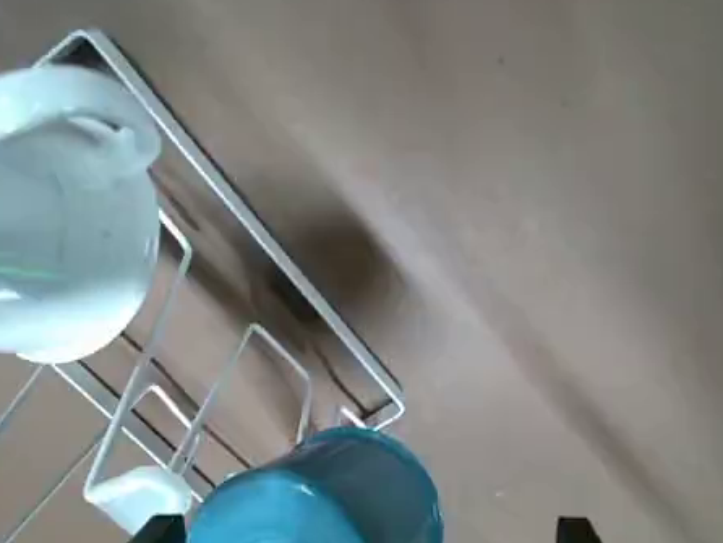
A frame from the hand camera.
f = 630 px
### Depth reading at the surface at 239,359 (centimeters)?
Somewhere near 33.2cm.

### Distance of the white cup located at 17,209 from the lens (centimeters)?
I'd estimate 14.9cm.

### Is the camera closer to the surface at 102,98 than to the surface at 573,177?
yes

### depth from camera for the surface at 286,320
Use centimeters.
Estimated at 32.2cm.

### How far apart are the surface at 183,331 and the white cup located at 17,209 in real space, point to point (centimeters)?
18.4cm

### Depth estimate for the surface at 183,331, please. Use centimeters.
Looks like 32.6cm.

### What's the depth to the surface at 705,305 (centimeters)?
Estimated at 31.2cm.

